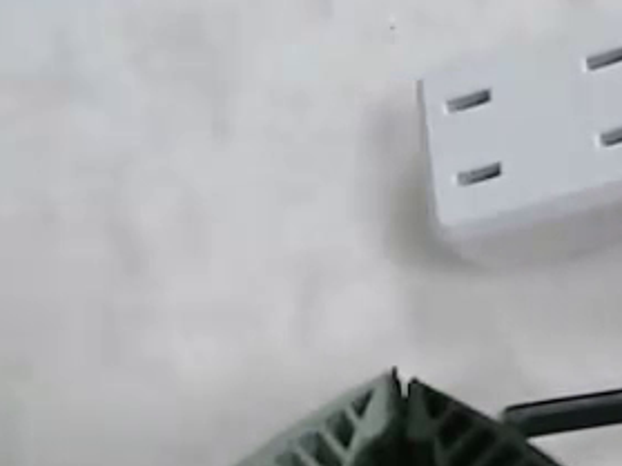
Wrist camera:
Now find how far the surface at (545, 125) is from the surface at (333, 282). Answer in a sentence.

As the crow flies, the surface at (333, 282) to the surface at (545, 125) is 4 cm.

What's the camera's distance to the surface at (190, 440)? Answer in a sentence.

The distance from the camera to the surface at (190, 440) comes out to 15 cm.

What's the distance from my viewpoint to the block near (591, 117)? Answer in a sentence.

The block near (591, 117) is at a depth of 13 cm.

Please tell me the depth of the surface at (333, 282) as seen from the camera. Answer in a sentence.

The depth of the surface at (333, 282) is 15 cm.

